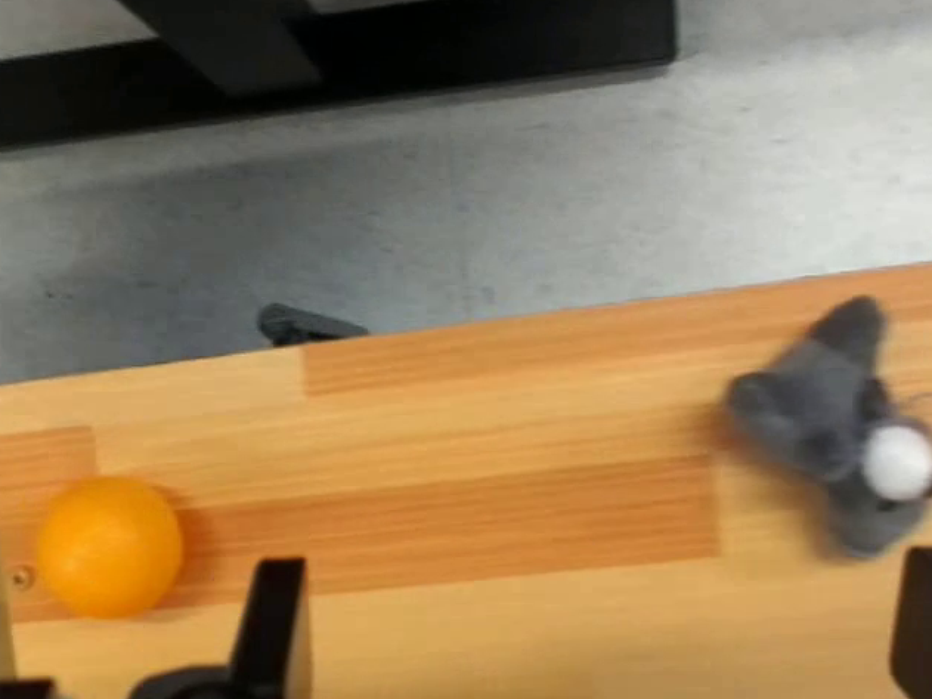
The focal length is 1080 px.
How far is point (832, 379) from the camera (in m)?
0.28
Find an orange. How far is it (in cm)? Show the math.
Pixel: (108, 560)
Endpoints: (37, 547), (182, 547)
Size in the image = 182 - 37 = 145 px
True size ≈ 4.3 cm
Distance from the camera = focal length * true size / size in the image = 1080 * 4.3 / 145 = 32.0 cm
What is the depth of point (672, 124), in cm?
82.7
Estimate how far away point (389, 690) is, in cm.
33.8
